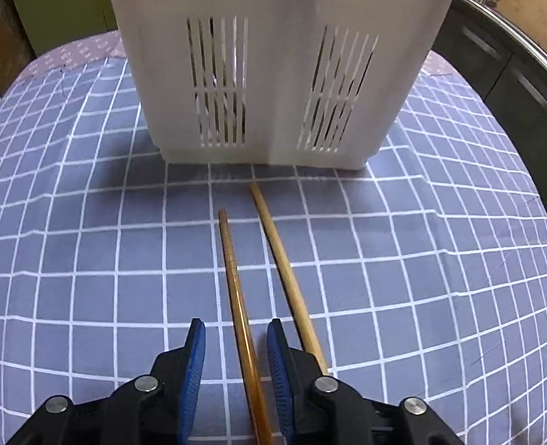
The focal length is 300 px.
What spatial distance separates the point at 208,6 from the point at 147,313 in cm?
14.0

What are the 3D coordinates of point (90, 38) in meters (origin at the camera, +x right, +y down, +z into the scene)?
(-0.226, -0.255, 0.278)

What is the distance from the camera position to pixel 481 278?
164 mm

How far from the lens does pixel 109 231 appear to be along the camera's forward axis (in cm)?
14.8

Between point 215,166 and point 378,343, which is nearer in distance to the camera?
point 378,343

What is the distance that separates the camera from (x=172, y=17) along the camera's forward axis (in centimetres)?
9.0

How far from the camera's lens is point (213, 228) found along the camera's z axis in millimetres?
157

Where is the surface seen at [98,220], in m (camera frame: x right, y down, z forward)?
(-0.102, -0.003, 0.151)

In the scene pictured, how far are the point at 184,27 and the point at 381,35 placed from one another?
8.0 cm

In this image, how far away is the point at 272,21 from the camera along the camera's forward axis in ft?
0.32

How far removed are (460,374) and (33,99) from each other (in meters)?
0.42

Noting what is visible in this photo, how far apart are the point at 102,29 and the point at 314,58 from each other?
1609mm

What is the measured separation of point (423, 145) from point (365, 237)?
0.12 meters

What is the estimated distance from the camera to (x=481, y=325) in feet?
0.48

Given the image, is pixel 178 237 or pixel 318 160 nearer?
pixel 178 237

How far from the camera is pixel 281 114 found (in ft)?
0.47

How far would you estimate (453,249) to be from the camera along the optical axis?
0.563 ft

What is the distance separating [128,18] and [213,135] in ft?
0.26

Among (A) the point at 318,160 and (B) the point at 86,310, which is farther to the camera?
(A) the point at 318,160

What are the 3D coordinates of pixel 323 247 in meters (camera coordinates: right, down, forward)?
(0.027, 0.013, 0.159)

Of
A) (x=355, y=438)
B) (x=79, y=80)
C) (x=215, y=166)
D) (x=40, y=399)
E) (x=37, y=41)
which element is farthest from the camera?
(x=37, y=41)

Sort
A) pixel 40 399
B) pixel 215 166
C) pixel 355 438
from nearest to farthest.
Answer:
1. pixel 355 438
2. pixel 40 399
3. pixel 215 166

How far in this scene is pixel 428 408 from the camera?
0.205ft
